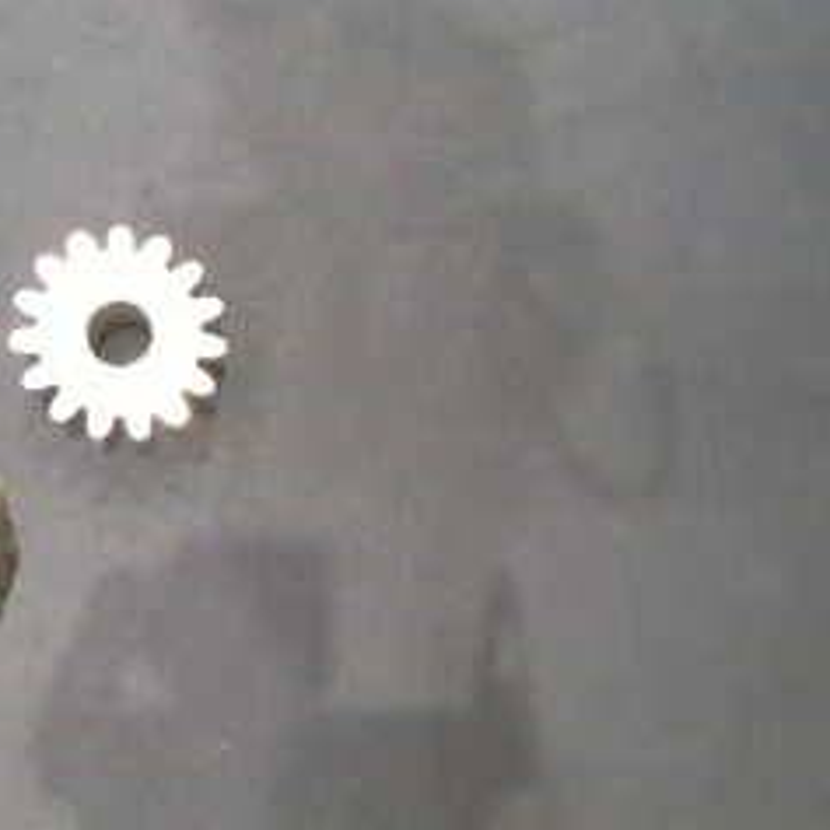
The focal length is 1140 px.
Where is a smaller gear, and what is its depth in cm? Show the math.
Location: (117, 302)
Edges: (111, 430), (128, 228)
Size in the image = √((128 - 111)² + (430 - 228)²) = 203 px
Actual size ≈ 4.8 cm
Depth = focal length · actual size / size in the image = 1140 · 4.8 / 203 = 27.0 cm
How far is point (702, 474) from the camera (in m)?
0.320
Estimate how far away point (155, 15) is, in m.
0.296
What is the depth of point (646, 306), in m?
0.316
